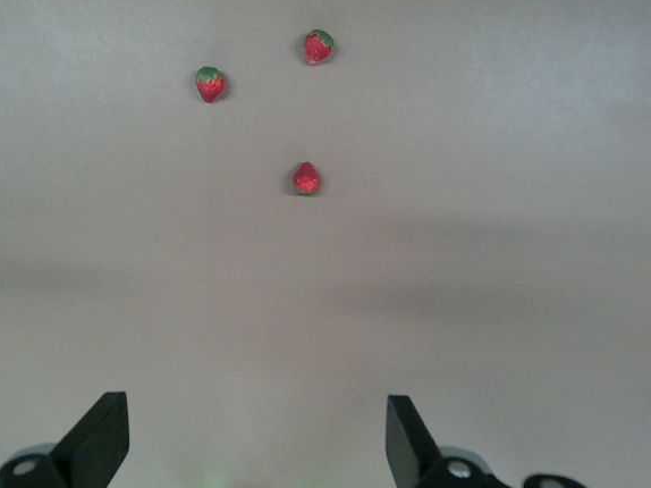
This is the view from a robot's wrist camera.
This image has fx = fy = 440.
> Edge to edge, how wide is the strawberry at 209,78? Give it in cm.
3.3
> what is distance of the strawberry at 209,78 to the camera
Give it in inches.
19.0
